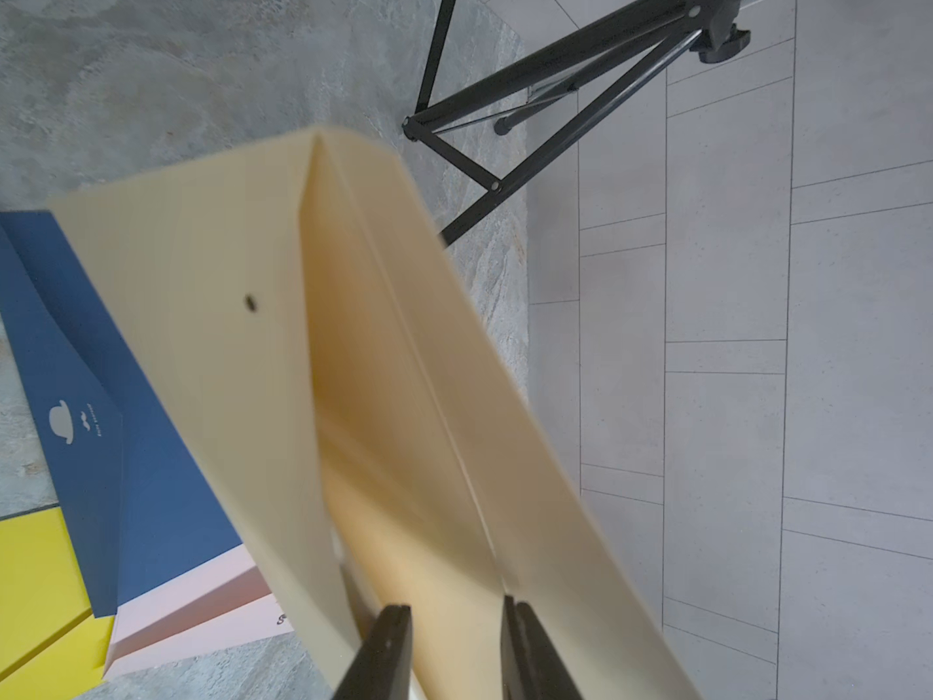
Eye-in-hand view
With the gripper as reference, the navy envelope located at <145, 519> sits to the left.
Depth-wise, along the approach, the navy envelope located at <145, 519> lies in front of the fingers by 0.148 metres.
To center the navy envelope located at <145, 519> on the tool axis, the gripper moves 0.200 metres to the left and 0.119 metres down.
